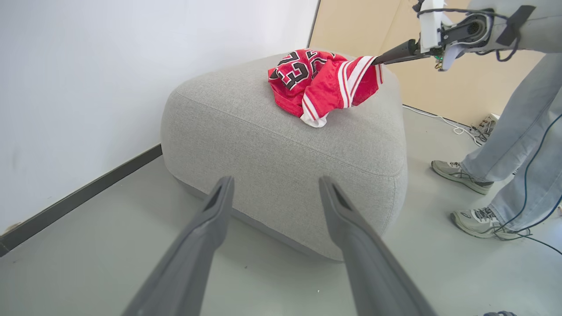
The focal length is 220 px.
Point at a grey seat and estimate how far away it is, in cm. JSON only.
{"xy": [285, 154], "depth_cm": 38.8}
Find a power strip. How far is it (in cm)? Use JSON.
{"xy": [483, 125], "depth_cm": 153.6}
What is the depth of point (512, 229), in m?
0.706
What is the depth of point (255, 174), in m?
0.420
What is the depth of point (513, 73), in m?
1.337
